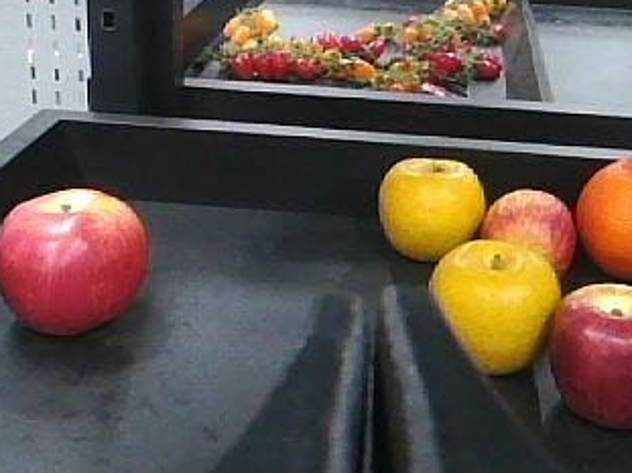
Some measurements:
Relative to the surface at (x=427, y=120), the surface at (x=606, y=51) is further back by 0.409m.
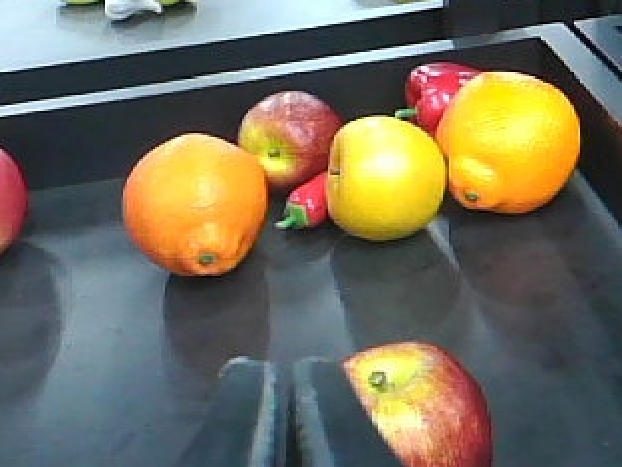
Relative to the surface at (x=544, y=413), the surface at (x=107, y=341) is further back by 0.112m.
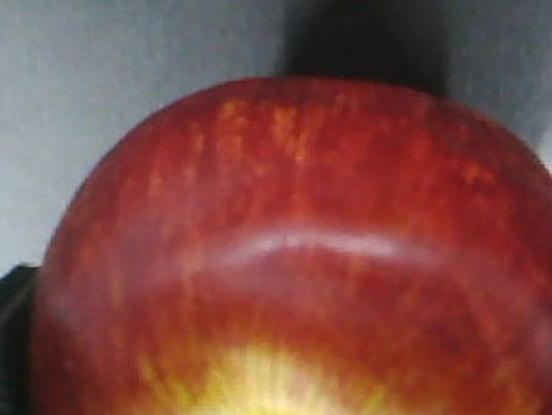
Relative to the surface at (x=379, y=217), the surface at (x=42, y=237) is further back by 0.091m.
